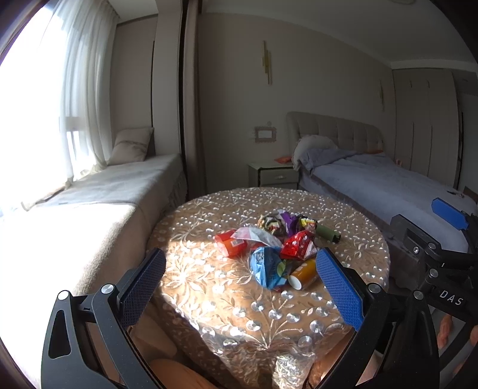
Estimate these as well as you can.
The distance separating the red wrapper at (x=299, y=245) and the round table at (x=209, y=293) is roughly 20 centimeters.
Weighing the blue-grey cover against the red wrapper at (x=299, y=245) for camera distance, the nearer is the red wrapper.
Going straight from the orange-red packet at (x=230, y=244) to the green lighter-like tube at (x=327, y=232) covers 28 centimeters.
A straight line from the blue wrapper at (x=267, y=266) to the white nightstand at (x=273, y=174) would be 162 centimeters long.
